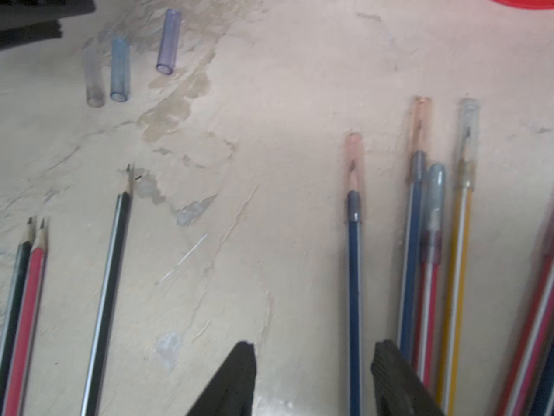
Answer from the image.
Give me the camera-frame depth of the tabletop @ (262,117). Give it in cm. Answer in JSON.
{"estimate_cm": 19.0}
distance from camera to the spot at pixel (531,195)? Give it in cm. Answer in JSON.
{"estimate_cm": 13.4}
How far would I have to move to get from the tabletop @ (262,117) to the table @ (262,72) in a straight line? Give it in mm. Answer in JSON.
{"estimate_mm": 32}
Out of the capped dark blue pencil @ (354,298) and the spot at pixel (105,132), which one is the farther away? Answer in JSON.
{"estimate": "spot at pixel (105,132)"}
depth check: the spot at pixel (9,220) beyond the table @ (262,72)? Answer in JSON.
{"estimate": true}
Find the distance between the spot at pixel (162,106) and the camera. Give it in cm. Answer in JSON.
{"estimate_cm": 21.7}
